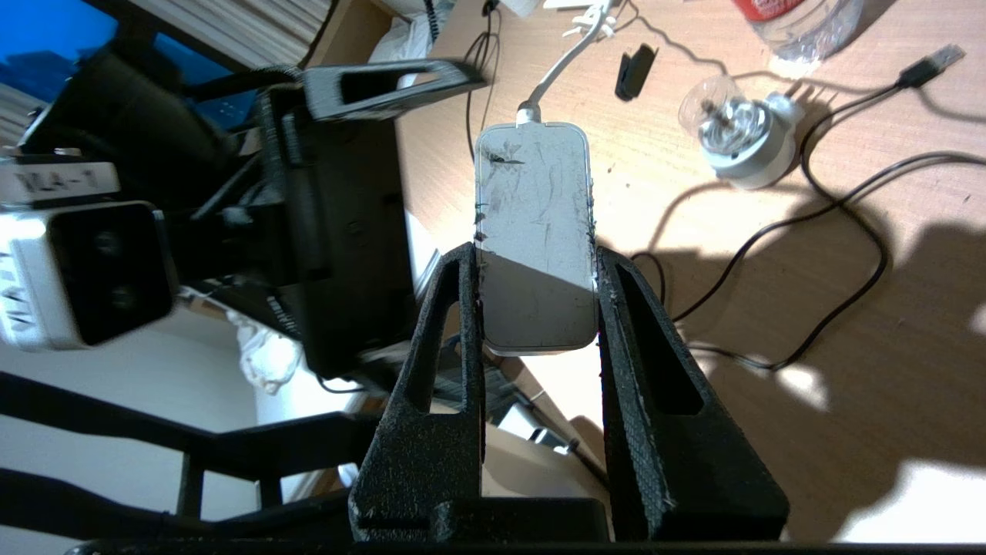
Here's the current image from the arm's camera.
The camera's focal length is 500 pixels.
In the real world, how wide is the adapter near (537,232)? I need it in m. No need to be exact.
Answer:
0.03 metres
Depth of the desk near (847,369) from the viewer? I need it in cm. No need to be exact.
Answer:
30 centimetres
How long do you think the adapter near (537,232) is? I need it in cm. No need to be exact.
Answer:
5 centimetres
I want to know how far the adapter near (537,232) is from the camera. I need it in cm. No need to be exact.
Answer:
11 centimetres
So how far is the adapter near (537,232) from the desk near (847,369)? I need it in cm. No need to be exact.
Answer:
29 centimetres
